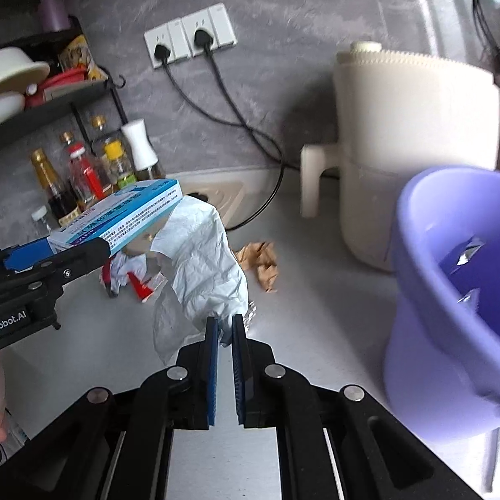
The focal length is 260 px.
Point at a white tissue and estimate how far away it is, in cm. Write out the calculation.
Position in the image: (206, 285)
Endpoints: (168, 280), (245, 278)
Size in pixels = √((245 − 168)² + (280 − 278)²) = 77 px
True size ≈ 4.4 cm
Depth = focal length × true size ÷ size in pixels = 260 × 4.4 ÷ 77 = 14.9 cm
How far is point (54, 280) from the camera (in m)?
0.116
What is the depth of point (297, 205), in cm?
44.6
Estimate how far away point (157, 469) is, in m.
0.040
